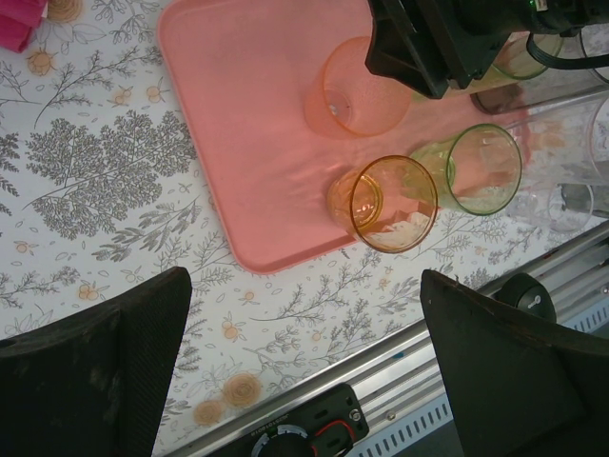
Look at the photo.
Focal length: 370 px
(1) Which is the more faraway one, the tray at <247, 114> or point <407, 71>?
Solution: That's the tray at <247, 114>.
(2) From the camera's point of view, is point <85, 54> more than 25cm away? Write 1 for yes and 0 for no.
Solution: 1
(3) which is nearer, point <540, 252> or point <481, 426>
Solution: Point <481, 426> is in front.
